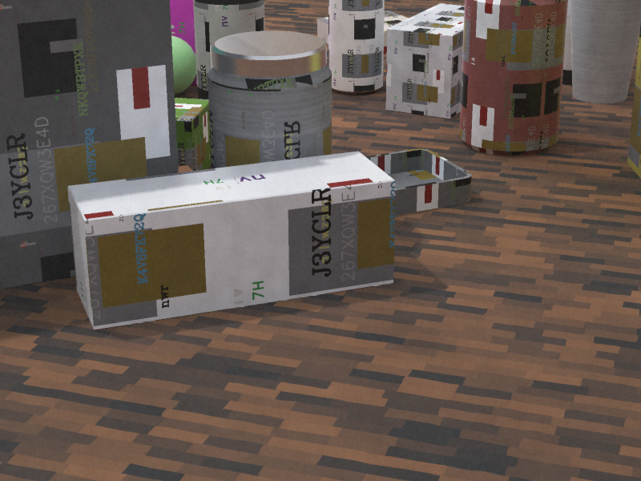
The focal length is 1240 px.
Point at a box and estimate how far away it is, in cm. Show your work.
Position in the image: (231, 237)
Edge pixels: (73, 258), (394, 220)
Size in pixels = sqrt((394 - 73)^2 + (258 - 220)^2) = 323 px
Actual size: about 19.8 cm
Depth = focal length * actual size / size in pixels = 1240 * 19.8 / 323 = 76.0 cm
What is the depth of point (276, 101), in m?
0.779
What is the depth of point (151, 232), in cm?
71.4
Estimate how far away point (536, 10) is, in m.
0.967
